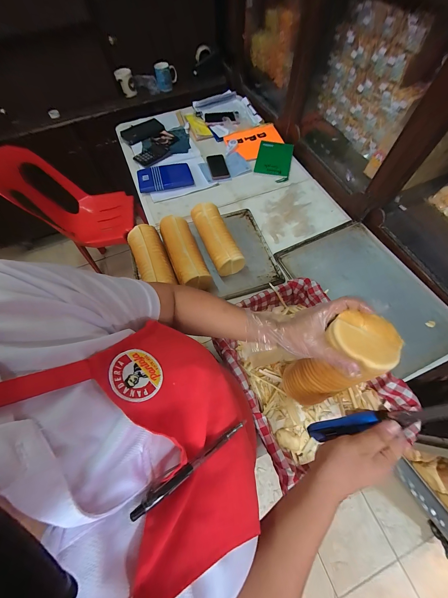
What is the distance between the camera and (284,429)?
0.462 metres

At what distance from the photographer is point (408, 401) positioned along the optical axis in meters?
0.438

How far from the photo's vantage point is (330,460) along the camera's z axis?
0.908 ft

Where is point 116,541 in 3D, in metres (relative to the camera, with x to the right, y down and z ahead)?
(-0.075, 0.168, 0.150)

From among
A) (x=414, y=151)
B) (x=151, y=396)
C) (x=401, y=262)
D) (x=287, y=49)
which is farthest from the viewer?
(x=287, y=49)

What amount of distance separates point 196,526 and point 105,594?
0.071 m

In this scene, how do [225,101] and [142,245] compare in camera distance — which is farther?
[225,101]

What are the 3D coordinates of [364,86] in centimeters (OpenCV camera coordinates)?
(45.0, -68.0, 69.2)

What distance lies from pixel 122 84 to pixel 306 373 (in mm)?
1411

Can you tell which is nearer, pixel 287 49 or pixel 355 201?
pixel 355 201

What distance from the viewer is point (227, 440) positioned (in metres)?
0.237

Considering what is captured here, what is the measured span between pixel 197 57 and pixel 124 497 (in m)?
1.717

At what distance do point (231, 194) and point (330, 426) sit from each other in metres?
0.794

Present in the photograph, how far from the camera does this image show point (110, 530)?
0.148m

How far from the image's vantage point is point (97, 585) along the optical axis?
0.425 feet

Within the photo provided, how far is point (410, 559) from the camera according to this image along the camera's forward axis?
2.899 feet

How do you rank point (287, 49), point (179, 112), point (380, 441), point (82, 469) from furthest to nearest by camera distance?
point (179, 112), point (287, 49), point (380, 441), point (82, 469)

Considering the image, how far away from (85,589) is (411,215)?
44.64 inches

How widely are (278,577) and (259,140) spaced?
50.37 inches

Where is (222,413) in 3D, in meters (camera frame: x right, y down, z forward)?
(-0.002, 0.134, 0.253)

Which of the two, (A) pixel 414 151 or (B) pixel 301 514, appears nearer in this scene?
(B) pixel 301 514

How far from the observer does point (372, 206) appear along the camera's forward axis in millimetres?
703

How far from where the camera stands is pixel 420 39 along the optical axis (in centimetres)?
53.5
